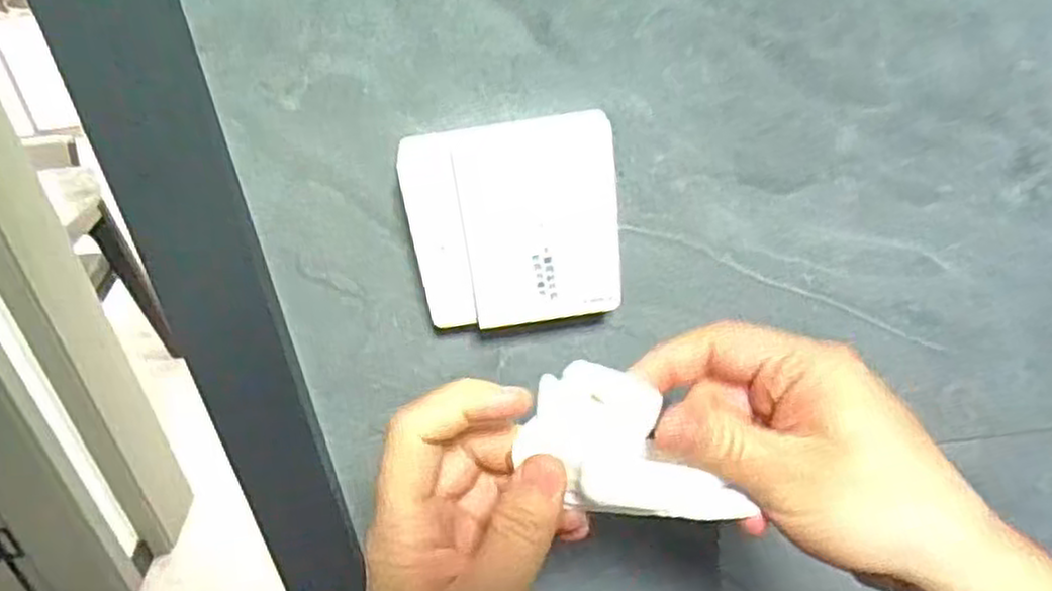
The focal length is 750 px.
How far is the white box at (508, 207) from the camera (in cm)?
31.7
